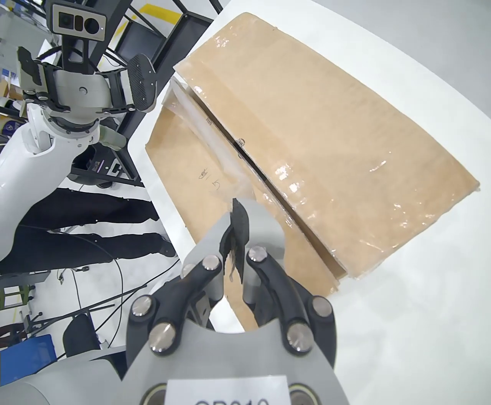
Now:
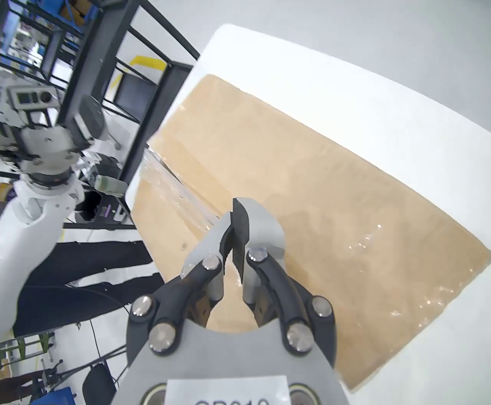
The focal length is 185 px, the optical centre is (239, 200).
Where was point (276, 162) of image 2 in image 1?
[307, 93]
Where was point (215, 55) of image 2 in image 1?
[239, 8]
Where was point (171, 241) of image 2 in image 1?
[190, 168]
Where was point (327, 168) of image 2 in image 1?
[354, 100]
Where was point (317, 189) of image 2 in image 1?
[343, 117]
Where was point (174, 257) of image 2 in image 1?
[192, 182]
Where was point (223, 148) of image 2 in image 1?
[255, 79]
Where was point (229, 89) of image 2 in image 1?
[266, 27]
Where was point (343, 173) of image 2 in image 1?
[367, 105]
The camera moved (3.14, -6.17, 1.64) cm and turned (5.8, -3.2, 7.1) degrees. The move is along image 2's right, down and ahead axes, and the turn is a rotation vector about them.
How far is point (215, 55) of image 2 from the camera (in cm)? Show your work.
Match in image 1: (239, 8)
Lens distortion: too large to triangulate
Depth by eye ≈ 47.1 cm
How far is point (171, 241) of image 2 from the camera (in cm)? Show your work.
Match in image 1: (190, 168)
Lens distortion: small
Corrected for the turn = (190, 168) rotated by (-5.8, 3.2, -7.1) degrees = (199, 193)
Disparity in y = 193 − 241 = -48 px
Pixels from centre = 193 − 200 = -7 px
Depth = (focal length × move down − pixels from centre × move ahead) ÷ disparity = (185 × (-6.17) − (-7) × 1.64) ÷ (-48) = (-1141.45 − (-11.48)) ÷ (-48) = -1129.97 ÷ (-48) = 23.5 cm
